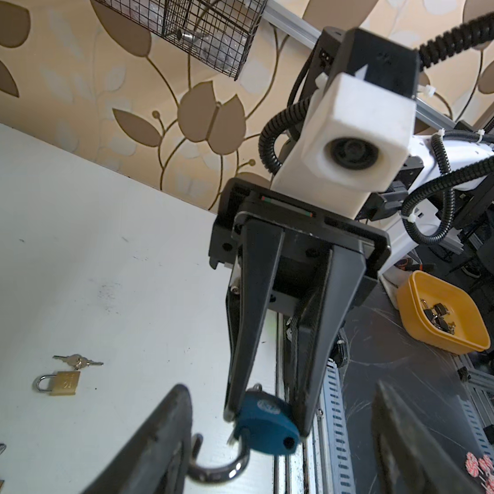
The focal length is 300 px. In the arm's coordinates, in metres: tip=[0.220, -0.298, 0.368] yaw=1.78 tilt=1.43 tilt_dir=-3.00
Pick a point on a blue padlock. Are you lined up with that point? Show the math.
Blue padlock: pixel (265, 417)
Spot straight below the gripper: (251, 437)
Gap right in the picture ~ 0.003 m
Gap up in the picture ~ 0.006 m
Picture right, in the arm's axes = (cos(yaw), sin(yaw)) = (cos(1.78), sin(1.78)) = (-0.208, 0.978)
Picture up, in the arm's axes = (-sin(yaw), cos(yaw)) = (-0.978, -0.208)
Move = gap right * picture right + gap up * picture up = 0.003 * (-0.208, 0.978) + 0.006 * (-0.978, -0.208) = (-0.006, 0.002) m
Goal = tip + move = (0.220, -0.298) + (-0.006, 0.002) = (0.214, -0.296) m
Length of the move = sqrt((-0.006)**2 + 0.002**2) = 0.006 m
Lined up (within 0.02 m)? 0.006 < 0.02, so yes
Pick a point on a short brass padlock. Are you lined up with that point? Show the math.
Short brass padlock: pixel (66, 380)
Spot straight below the gripper: (251, 437)
Gap right in the picture ~ -0.130 m
Gap up in the picture ~ 0.152 m
Picture right, in the arm's axes = (cos(yaw), sin(yaw)) = (cos(1.78), sin(1.78)) = (-0.208, 0.978)
Picture up, in the arm's axes = (-sin(yaw), cos(yaw)) = (-0.978, -0.208)
Move = gap right * picture right + gap up * picture up = -0.130 * (-0.208, 0.978) + 0.152 * (-0.978, -0.208) = (-0.122, -0.159) m
Goal = tip + move = (0.220, -0.298) + (-0.122, -0.159) = (0.098, -0.457) m
Length of the move = sqrt((-0.122)**2 + (-0.159)**2) = 0.200 m
Lined up (within 0.02 m)? 0.200 >= 0.02, so no
